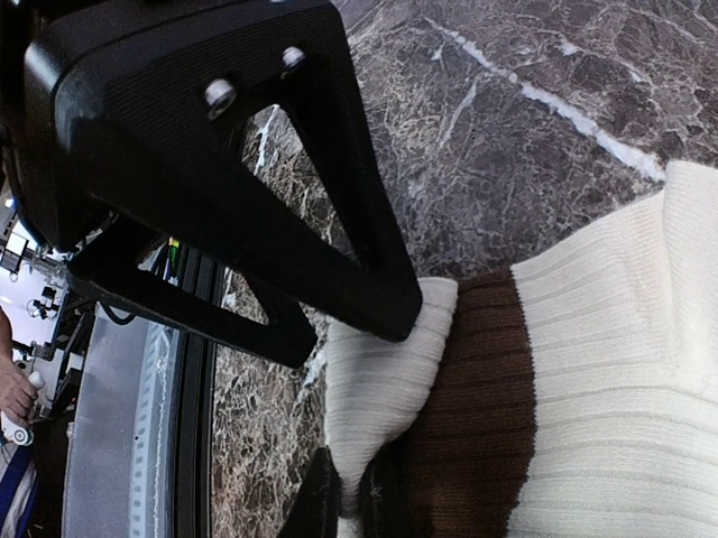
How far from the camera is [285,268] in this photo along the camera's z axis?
2.53 inches

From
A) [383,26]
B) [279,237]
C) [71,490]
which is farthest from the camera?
[71,490]

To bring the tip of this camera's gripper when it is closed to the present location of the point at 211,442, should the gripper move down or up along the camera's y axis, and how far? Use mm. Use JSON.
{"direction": "down", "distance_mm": 36}

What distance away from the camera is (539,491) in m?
0.068

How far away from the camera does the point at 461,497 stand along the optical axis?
3.09 inches

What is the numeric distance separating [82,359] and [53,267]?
2.735 metres

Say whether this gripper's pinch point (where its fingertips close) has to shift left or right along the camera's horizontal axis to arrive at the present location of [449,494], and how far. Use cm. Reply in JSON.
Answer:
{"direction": "right", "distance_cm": 2.4}

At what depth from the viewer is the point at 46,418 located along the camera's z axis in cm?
64.5

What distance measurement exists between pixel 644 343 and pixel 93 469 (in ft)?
1.552

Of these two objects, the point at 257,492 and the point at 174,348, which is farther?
the point at 174,348

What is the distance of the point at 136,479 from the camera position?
221 millimetres

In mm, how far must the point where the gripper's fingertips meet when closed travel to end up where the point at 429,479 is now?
21

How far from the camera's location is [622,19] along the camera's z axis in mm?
94

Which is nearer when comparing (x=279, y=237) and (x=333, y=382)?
(x=279, y=237)

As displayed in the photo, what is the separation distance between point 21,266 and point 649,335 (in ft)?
12.272

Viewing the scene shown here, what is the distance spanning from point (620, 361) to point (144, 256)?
125 millimetres

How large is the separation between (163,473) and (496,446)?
0.676ft

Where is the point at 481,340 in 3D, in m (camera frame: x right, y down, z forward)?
(0.034, 0.018, 0.094)

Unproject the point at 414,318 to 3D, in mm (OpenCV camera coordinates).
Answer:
(16, 12, 90)

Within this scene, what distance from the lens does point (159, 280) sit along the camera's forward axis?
0.331 ft

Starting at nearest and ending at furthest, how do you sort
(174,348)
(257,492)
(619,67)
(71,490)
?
(619,67) < (257,492) < (174,348) < (71,490)

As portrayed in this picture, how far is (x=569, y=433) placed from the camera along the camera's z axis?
0.069 metres

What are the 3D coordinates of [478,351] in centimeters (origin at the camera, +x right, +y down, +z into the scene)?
(3.3, 2.1, 9.3)

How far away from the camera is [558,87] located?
108 millimetres

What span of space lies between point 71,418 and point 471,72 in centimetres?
74.9

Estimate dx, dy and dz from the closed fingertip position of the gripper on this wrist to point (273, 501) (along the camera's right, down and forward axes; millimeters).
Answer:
(-29, 37, 34)
